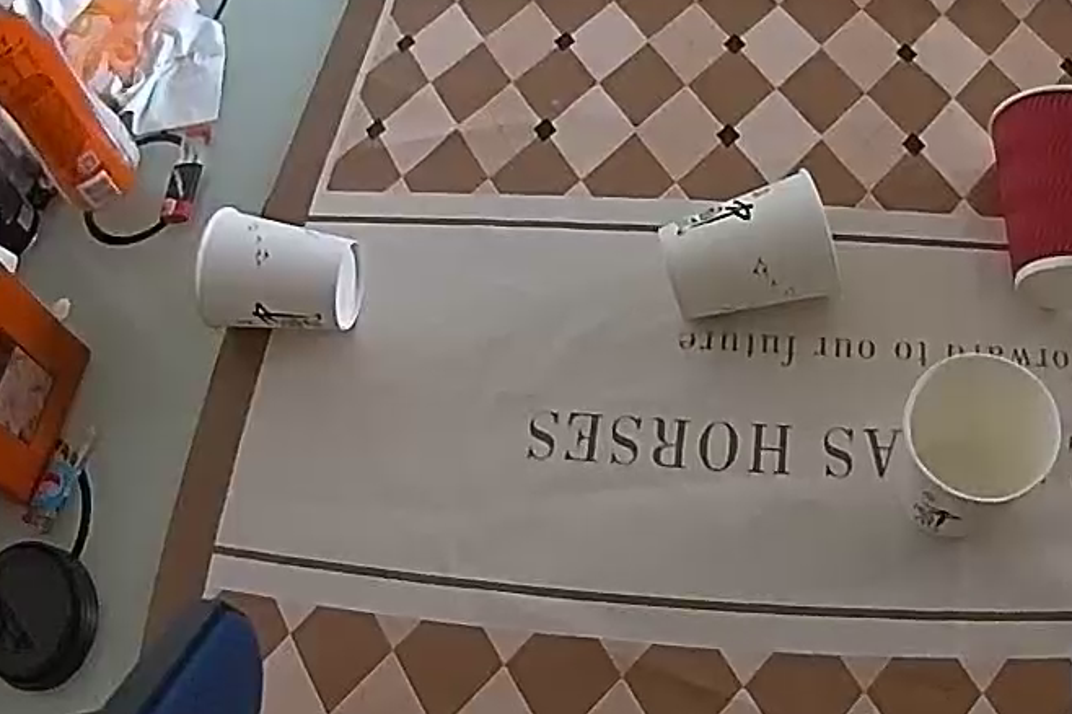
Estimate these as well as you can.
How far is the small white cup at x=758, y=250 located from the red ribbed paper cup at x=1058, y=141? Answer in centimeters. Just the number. 19.0
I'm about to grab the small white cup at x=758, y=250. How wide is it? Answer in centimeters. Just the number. 6.2
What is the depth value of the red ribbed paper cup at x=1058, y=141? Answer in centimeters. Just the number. 54.6
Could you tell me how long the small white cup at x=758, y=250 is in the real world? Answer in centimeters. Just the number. 9.1
